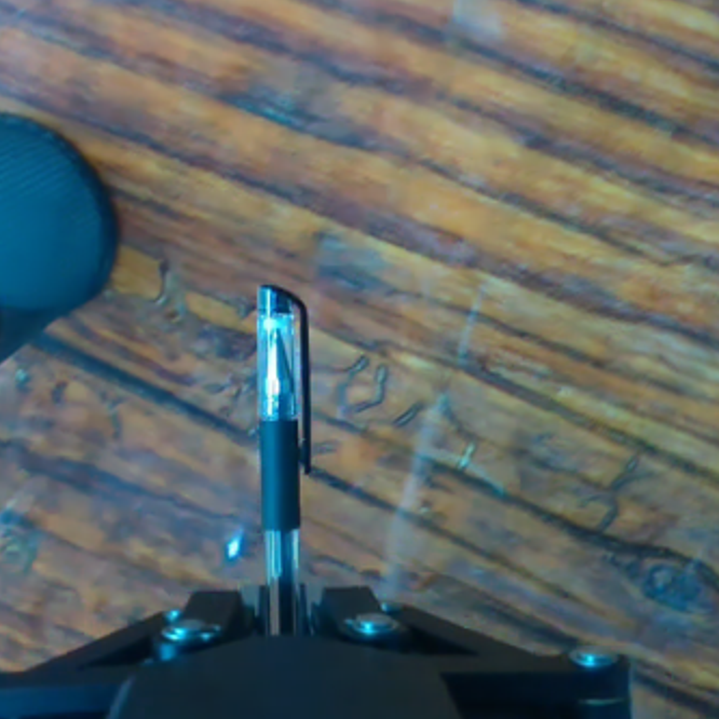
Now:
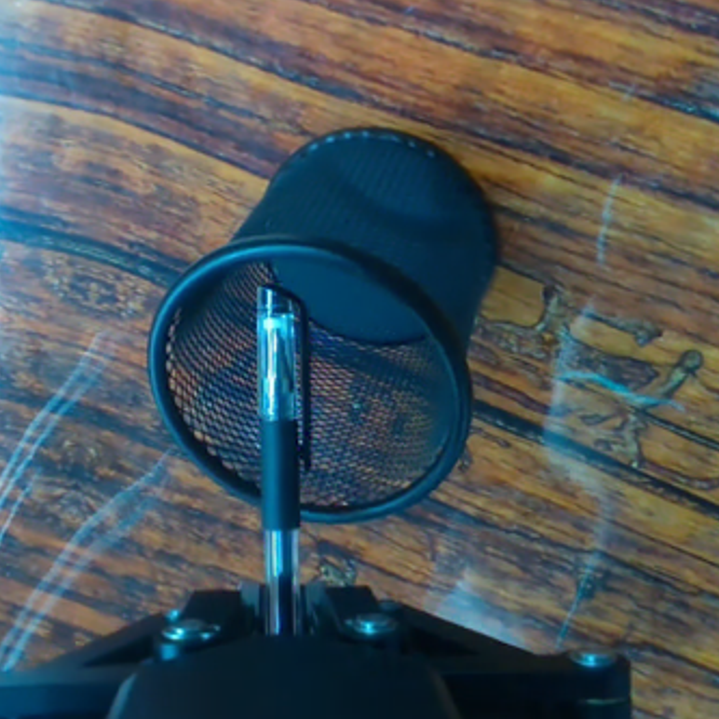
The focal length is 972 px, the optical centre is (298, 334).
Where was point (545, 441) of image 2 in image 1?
[179, 410]
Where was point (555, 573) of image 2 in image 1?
[204, 539]
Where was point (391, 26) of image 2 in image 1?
[9, 26]
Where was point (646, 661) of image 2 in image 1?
hidden
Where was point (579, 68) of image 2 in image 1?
[160, 68]
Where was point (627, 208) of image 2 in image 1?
[214, 193]
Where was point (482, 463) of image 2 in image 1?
[131, 431]
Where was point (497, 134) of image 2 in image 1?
[105, 124]
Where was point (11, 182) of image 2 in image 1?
out of view
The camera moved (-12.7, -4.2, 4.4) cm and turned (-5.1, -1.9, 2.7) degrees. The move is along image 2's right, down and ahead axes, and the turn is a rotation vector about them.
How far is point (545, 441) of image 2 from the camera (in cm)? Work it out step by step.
In image 1: (179, 410)
Lens distortion: small
Corrected for the turn = (179, 410) rotated by (5.1, 1.9, -2.7) degrees = (214, 328)
Shift in x = 214 - 545 = -331 px
Pixels from centre = 214 - 298 = -84 px
Depth = (focal length * move right - pixels from centre * move ahead) / shift = (972 * (-12.7) - (-84) * 4.4) / (-331) = (-12344.4 - (-369.6)) / (-331) = -11974.8 / (-331) = 36.2 cm
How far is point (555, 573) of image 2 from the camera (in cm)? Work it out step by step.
In image 1: (204, 539)
Lens distortion: small
Corrected for the turn = (204, 539) rotated by (5.1, 1.9, -2.7) degrees = (245, 453)
Shift in x = 245 - 555 = -310 px
Pixels from centre = 245 - 298 = -53 px
Depth = (focal length * move right - pixels from centre * move ahead) / shift = (972 * (-12.7) - (-53) * 4.4) / (-310) = (-12344.4 - (-233.2)) / (-310) = -12111.2 / (-310) = 39.1 cm
